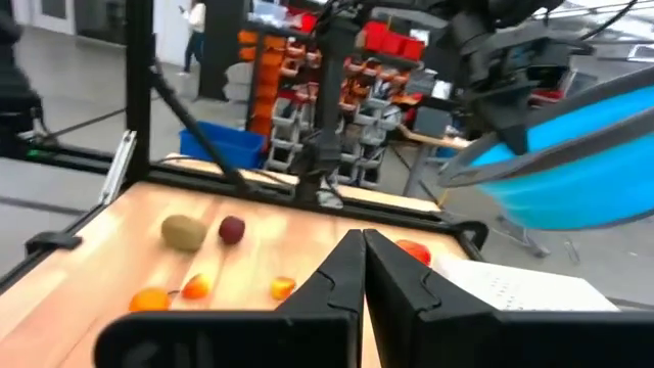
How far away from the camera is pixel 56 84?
11.328 feet

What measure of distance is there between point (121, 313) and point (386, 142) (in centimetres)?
213.9

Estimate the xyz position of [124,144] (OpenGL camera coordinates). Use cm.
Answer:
(-39.4, 8.0, -63.1)

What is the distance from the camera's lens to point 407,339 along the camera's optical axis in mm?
61

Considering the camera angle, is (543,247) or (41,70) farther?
(41,70)

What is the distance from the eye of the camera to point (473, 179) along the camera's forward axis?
26.6cm

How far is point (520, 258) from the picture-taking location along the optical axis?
2.595m

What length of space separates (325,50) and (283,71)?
187.6 centimetres

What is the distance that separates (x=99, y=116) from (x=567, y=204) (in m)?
3.651

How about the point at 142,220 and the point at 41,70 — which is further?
the point at 41,70

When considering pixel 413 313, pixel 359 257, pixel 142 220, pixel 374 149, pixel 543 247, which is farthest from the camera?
pixel 543 247

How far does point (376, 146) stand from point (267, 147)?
85.5cm

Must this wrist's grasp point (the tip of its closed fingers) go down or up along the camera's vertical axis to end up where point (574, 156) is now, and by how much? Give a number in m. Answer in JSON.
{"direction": "up", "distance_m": 0.038}

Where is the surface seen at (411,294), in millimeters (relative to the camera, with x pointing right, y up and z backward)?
(16, -21, -63)

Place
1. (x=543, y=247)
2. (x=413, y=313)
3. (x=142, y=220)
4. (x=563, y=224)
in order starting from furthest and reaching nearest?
(x=543, y=247) → (x=142, y=220) → (x=563, y=224) → (x=413, y=313)

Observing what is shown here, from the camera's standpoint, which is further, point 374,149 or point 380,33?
point 374,149

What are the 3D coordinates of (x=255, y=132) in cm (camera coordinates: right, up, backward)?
(-60.3, 44.4, -272.0)

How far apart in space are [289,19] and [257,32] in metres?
0.274

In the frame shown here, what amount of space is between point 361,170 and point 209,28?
272.9 centimetres

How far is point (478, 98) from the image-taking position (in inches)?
14.89

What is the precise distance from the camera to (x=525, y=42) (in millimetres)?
320

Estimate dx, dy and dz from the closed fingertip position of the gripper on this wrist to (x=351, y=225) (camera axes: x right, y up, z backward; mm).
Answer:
(37, -68, -626)

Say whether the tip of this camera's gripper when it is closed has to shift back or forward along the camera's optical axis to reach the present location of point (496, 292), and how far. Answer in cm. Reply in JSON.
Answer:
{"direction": "forward", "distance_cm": 26.9}

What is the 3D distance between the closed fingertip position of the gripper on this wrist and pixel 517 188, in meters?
0.197

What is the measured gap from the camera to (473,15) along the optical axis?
0.415m

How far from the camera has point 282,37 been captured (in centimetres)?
243.4

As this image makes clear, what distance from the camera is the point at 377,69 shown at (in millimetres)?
2208
